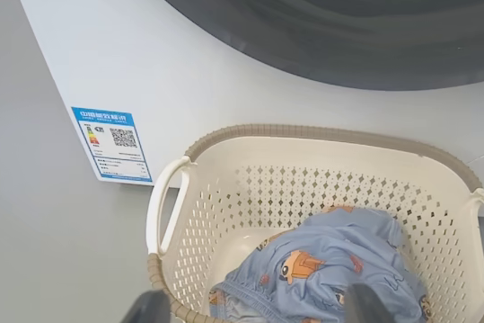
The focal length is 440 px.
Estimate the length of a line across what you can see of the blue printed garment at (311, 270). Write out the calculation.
Actual span ≈ 17.8 cm
Endpoints: (238, 267), (416, 276)
Span in pixels = √((416 - 238)² + (276 - 267)²) = 178 px
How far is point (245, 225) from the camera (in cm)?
51.9
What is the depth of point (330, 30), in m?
0.317
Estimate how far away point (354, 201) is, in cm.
48.6
